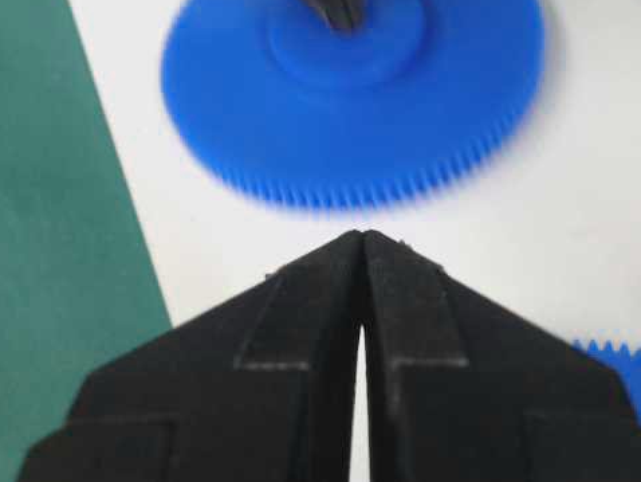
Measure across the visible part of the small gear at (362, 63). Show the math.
Physical size ≈ 14.7 cm
Endpoints: (173, 119), (539, 12)
Size in pixels = sqrt((539 - 173)^2 + (119 - 12)^2) = 381 px
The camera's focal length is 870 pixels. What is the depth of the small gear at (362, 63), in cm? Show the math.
Distance from the camera = focal length * physical size / size in pixels = 870 * 14.7 / 381 = 33.6 cm
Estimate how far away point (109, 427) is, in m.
0.08
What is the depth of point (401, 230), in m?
0.31
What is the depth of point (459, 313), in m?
0.10
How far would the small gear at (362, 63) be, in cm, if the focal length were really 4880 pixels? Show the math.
Distance from the camera = focal length * physical size / size in pixels = 4880 * 14.7 / 381 = 188.3 cm
